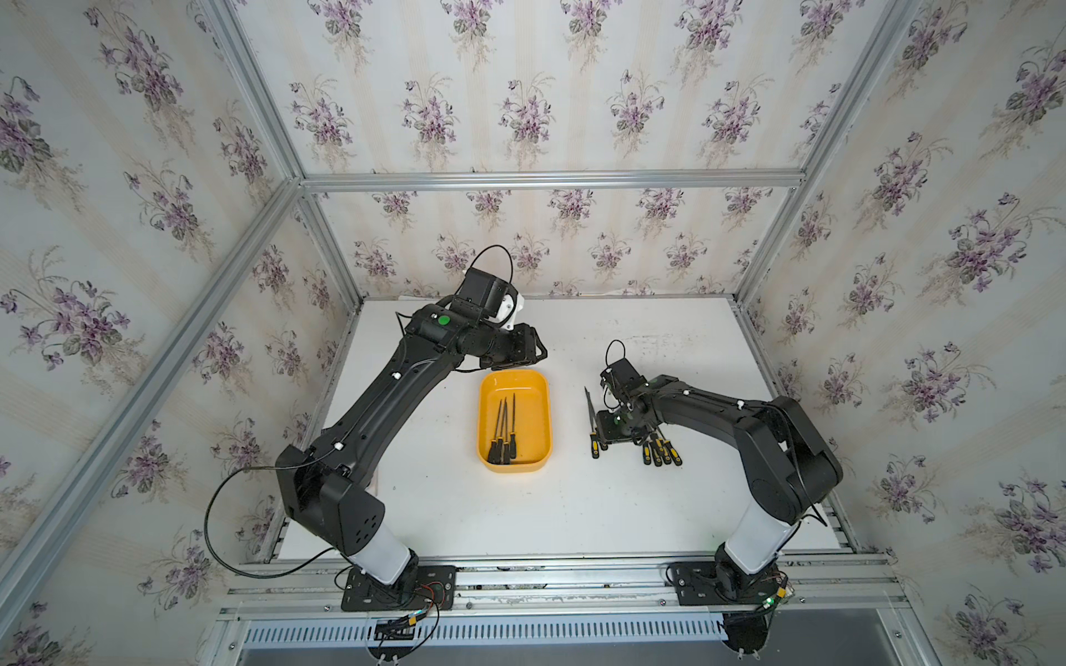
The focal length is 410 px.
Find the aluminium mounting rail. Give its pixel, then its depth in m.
(614, 585), 0.764 m
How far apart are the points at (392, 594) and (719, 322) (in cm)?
104.6
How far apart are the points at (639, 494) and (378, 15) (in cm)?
106.1
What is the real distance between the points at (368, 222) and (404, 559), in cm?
81.4
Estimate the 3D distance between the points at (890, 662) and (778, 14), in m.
1.17
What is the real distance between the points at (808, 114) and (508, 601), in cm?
116.8
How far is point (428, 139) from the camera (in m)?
0.92
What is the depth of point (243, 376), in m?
0.81
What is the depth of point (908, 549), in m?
0.77
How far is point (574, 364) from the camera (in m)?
1.09
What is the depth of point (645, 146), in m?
0.94
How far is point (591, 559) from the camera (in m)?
0.79
